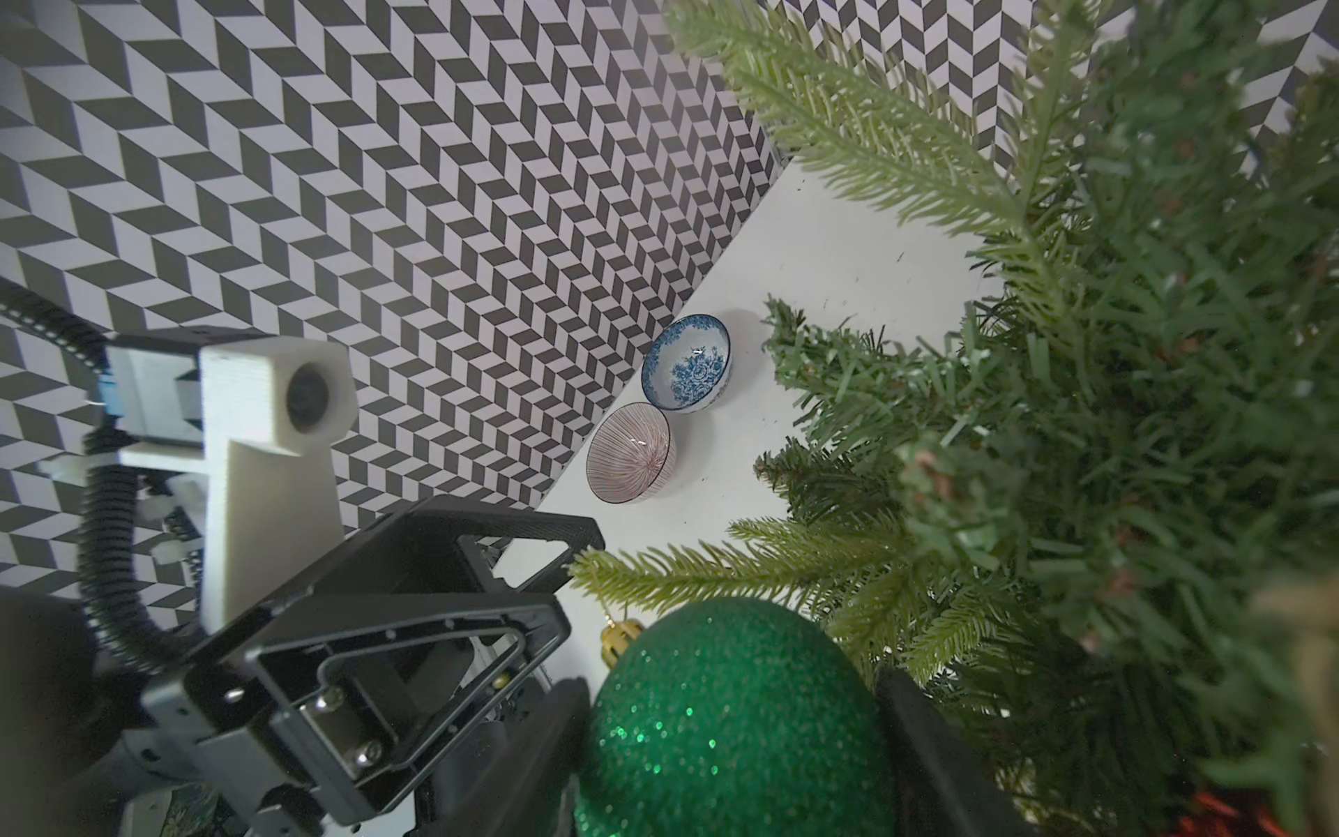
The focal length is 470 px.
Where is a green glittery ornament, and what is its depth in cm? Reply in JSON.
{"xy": [731, 724], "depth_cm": 6.6}
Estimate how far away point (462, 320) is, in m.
0.550
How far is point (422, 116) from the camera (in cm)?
44.3
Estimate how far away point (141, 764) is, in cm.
13.8
